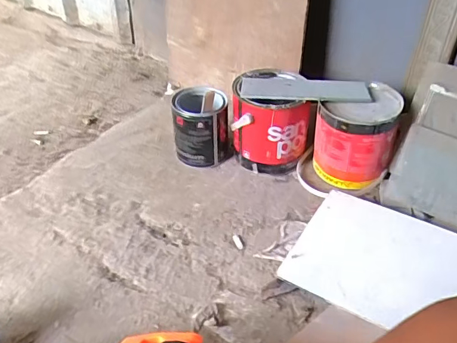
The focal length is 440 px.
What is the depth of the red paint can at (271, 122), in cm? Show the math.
Endpoints: (271, 68), (271, 175)
Real size ≈ 21.3 cm
Apparent size = 175 − 68 = 107 px
Depth = focal length × real size ÷ apparent size = 440 × 21.3 ÷ 107 = 87.6 cm
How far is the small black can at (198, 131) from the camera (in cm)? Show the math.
Endpoints: (201, 86), (201, 167)
Real size ≈ 16.5 cm
Apparent size = 167 − 86 = 81 px
Depth = focal length × real size ÷ apparent size = 440 × 16.5 ÷ 81 = 89.6 cm
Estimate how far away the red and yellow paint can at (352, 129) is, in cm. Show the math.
Endpoints: (368, 83), (368, 186)
Real size ≈ 19.7 cm
Apparent size = 186 − 83 = 103 px
Depth = focal length × real size ÷ apparent size = 440 × 19.7 ÷ 103 = 84.2 cm
